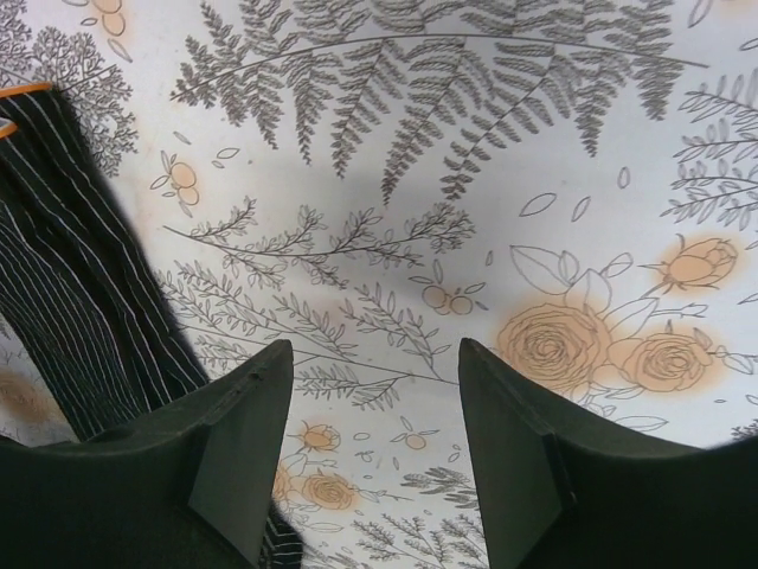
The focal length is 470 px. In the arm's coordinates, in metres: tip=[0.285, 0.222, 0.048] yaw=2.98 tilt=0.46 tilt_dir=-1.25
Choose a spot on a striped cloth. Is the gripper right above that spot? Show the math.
Striped cloth: at (83, 302)
Where the gripper would land: (396, 299)
Error right in the image ≈ -0.144 m
Error up in the image ≈ -0.016 m
Image right, in the arm's axes = (cos(yaw), sin(yaw)) = (cos(2.98), sin(2.98)) = (-0.987, 0.161)
Image up, in the arm's axes = (-sin(yaw), cos(yaw)) = (-0.161, -0.987)
Move = error right × image right + error up × image up = -0.144 × (-0.987, 0.161) + (-0.016) × (-0.161, -0.987) = (0.145, -0.007) m
Goal = tip + move = (0.285, 0.222) + (0.145, -0.007) = (0.430, 0.215) m
Distance to move = √(0.145² + (-0.007)²) = 0.145 m
Lined up (within 0.02 m)? 0.145 ≥ 0.02, so no
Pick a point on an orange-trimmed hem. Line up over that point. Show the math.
Orange-trimmed hem: at (19, 89)
Where the gripper would land: (396, 299)
Error right in the image ≈ -0.140 m
Error up in the image ≈ 0.073 m
Image right, in the arm's axes = (cos(yaw), sin(yaw)) = (cos(2.98), sin(2.98)) = (-0.987, 0.161)
Image up, in the arm's axes = (-sin(yaw), cos(yaw)) = (-0.161, -0.987)
Move = error right × image right + error up × image up = -0.140 × (-0.987, 0.161) + 0.073 × (-0.161, -0.987) = (0.126, -0.095) m
Goal = tip + move = (0.285, 0.222) + (0.126, -0.095) = (0.411, 0.127) m
Distance to move = √(0.126² + (-0.095)²) = 0.158 m
Lined up already (within 0.02 m)? 0.158 ≥ 0.02, so no
